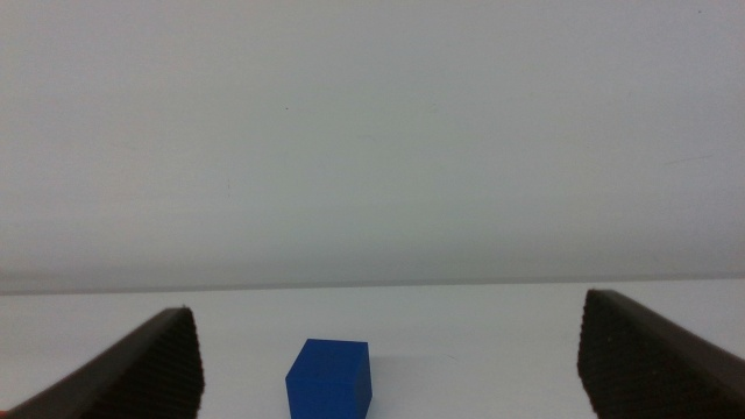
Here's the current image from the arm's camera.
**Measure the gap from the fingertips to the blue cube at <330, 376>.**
10.8 in.

